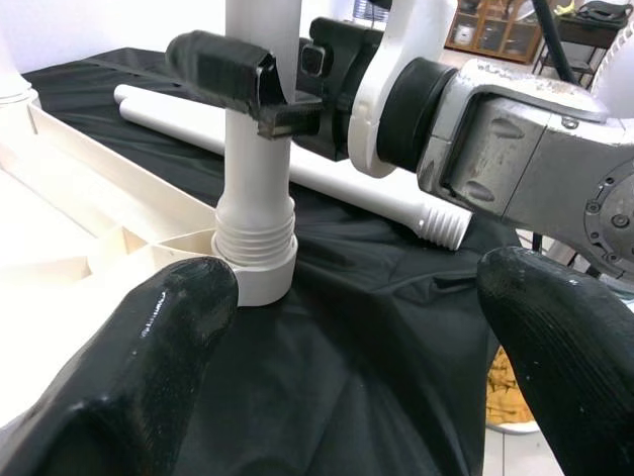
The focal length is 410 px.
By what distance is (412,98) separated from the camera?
0.514ft

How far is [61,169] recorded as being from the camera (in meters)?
0.298

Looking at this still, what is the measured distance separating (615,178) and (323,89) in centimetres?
11.5

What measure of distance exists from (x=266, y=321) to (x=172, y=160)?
19.4 cm

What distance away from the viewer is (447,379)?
9.55 inches

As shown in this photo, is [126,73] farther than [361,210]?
Yes

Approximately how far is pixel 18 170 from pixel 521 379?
1.146 feet

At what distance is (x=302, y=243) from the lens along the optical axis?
1.031ft

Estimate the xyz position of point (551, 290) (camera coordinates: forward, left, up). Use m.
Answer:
(0.073, -0.042, -0.009)

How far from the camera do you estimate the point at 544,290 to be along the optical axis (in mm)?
74

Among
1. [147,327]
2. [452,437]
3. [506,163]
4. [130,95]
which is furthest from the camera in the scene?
[130,95]

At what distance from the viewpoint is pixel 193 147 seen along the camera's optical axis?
1.326 ft

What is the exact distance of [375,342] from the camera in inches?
10.09

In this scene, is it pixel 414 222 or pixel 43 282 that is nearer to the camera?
pixel 43 282

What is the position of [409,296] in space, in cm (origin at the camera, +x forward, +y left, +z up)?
(28.2, -6.3, -4.0)

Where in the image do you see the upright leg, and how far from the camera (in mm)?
(258,189), 219 mm

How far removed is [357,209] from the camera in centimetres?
35.6
